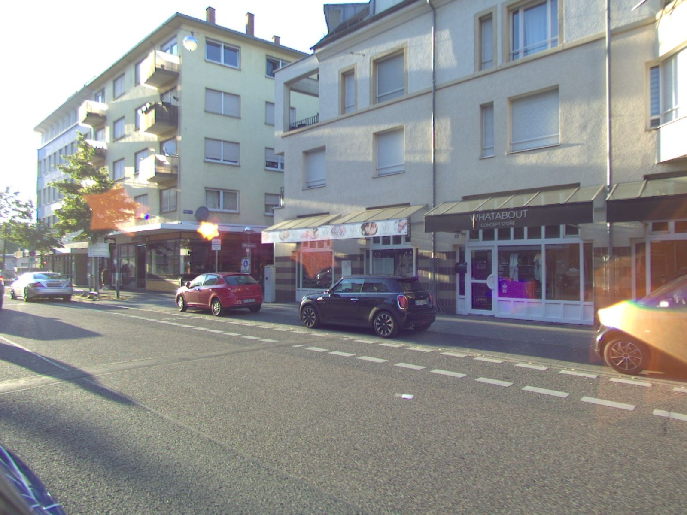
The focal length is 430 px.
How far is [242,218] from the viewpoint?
1108 inches

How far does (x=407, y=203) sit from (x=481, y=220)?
12.3 feet

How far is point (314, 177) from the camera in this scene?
18601mm

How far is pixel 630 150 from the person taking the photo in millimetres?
10413

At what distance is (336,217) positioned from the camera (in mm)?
17326

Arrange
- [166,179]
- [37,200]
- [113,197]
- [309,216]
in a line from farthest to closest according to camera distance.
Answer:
1. [37,200]
2. [166,179]
3. [113,197]
4. [309,216]

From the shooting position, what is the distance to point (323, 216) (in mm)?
17820

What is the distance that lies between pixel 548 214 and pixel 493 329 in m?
3.12

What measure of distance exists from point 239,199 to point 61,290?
36.5 feet

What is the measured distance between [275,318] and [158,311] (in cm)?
562

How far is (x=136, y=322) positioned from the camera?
12622 millimetres

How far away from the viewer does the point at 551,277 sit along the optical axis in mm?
12047

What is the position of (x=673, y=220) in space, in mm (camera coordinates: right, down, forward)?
(7632, -835, 9675)

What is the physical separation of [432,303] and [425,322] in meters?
0.58

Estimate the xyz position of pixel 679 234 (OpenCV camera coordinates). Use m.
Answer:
(7.98, -0.54, 9.93)

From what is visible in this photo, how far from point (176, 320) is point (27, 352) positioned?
19.4 feet

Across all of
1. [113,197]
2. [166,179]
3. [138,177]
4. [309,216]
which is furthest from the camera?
[138,177]

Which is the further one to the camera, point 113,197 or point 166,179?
point 166,179

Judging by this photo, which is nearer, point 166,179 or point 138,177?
point 166,179

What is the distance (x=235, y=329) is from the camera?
11322mm

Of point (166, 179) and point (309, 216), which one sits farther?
point (166, 179)

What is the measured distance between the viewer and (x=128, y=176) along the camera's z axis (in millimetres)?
31533

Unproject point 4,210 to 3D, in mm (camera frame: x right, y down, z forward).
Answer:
(-29455, -3998, 38184)
